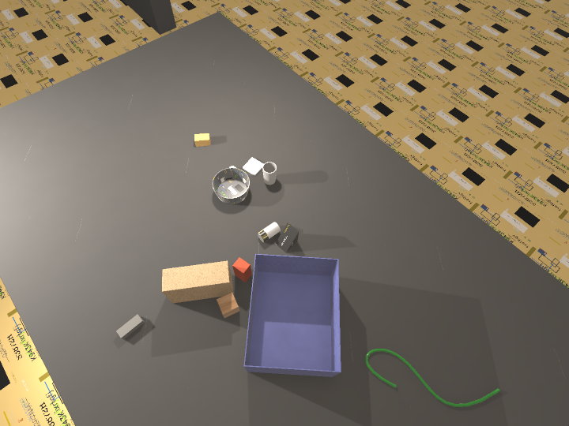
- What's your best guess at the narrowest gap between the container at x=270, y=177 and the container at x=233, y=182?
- ~0.05 m
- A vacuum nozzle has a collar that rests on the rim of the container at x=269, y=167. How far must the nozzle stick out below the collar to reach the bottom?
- ~0.06 m
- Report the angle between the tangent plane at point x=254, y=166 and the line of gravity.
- ~90°
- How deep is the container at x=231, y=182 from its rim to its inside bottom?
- ~0.05 m
